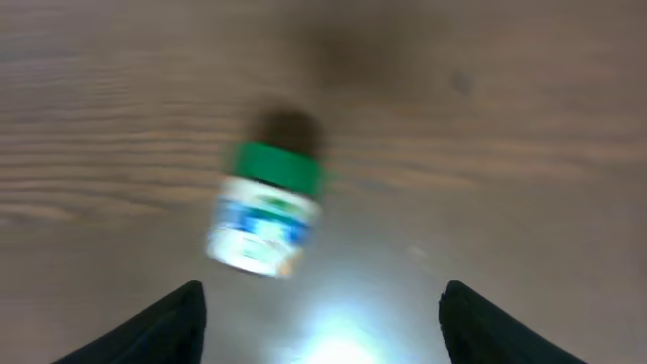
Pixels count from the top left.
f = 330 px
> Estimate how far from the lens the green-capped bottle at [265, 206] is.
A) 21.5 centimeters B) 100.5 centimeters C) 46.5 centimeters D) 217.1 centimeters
A
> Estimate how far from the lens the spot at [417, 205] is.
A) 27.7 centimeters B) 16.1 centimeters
A
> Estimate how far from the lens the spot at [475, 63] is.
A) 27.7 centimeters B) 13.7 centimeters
A
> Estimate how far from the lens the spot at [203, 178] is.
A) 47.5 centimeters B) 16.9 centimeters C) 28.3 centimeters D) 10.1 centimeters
C
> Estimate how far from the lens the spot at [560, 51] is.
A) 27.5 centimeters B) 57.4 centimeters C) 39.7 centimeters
A
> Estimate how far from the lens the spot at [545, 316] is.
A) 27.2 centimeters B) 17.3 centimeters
A
